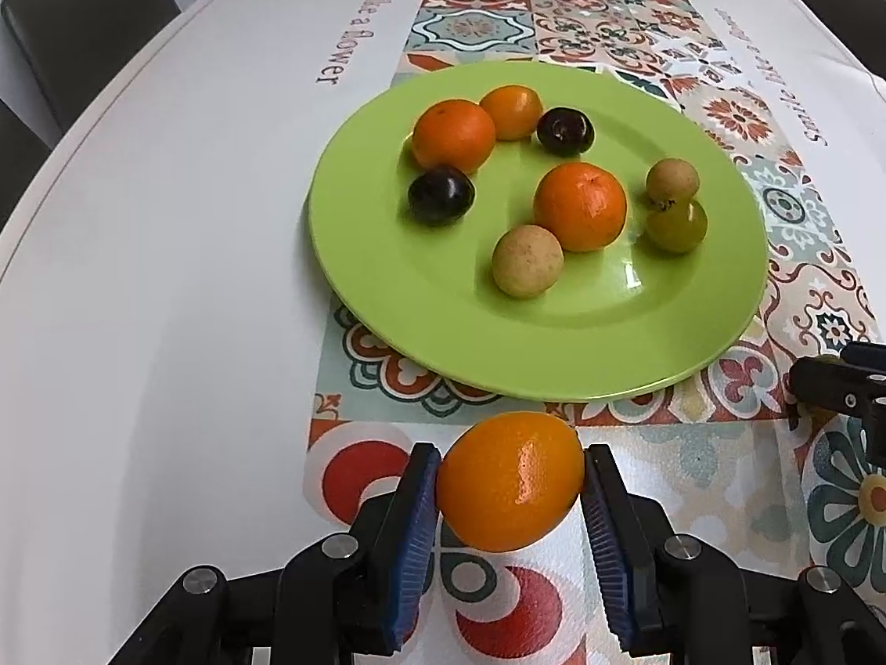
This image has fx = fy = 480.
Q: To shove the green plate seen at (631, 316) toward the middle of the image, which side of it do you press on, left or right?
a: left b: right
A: b
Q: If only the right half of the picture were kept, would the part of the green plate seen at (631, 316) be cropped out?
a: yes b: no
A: b
